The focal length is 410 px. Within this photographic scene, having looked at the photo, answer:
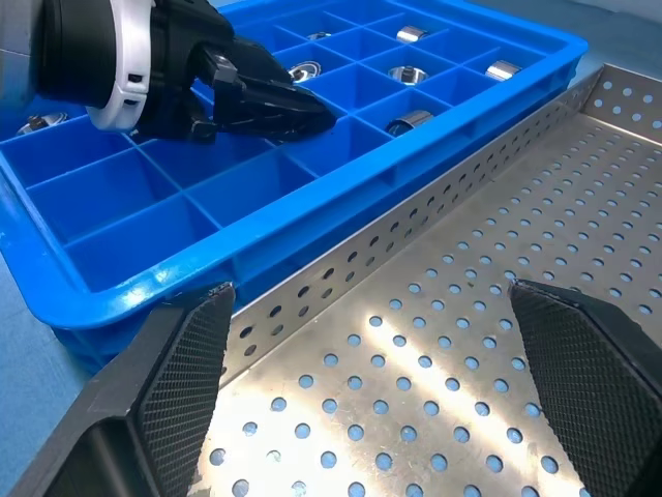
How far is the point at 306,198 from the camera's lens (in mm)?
171

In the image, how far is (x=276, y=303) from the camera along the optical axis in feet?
0.557

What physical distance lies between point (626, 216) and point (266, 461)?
266mm

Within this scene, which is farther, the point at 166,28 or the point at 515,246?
the point at 515,246

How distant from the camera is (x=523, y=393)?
182 mm

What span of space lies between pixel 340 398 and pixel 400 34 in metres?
0.319

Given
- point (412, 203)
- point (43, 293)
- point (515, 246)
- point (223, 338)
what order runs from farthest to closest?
point (515, 246) → point (412, 203) → point (43, 293) → point (223, 338)

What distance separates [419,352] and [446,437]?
39 millimetres

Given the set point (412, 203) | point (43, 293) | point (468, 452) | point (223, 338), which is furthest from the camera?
point (412, 203)

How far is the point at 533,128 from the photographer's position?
29.1cm

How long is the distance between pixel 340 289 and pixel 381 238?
0.108 ft

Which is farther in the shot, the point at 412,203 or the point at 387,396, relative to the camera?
the point at 412,203

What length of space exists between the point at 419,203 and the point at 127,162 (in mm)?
159

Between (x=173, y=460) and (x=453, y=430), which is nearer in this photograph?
(x=173, y=460)

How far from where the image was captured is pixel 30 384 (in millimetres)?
166

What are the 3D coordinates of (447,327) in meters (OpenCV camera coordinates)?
(0.060, 0.040, 0.203)

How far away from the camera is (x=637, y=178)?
0.969 feet

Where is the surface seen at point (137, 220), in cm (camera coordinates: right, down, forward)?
(-8.6, -1.2, 18.5)

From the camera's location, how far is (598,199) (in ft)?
0.912

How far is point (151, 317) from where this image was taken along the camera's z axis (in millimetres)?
73

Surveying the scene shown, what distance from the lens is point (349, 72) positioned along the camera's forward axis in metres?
0.308

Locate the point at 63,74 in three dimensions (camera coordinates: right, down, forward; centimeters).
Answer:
(-9.8, -6.4, 15.1)

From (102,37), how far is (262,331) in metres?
0.130
